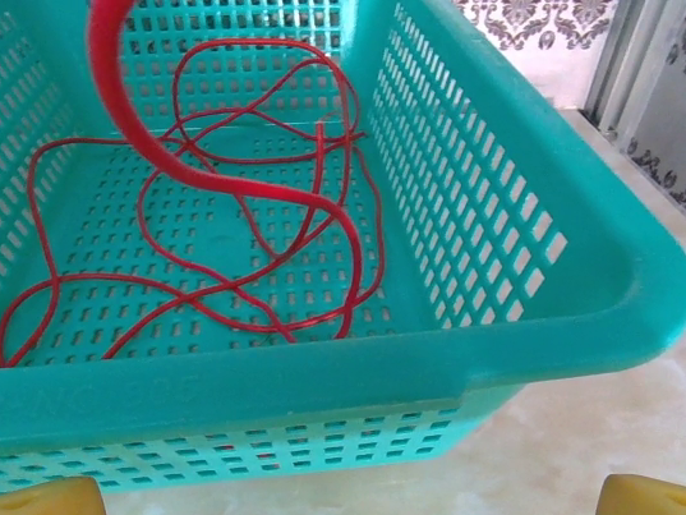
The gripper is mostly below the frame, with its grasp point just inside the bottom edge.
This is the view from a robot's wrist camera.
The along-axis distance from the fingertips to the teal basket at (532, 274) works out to 8 centimeters.
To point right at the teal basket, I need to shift 6 centimeters right and 2 centimeters up.
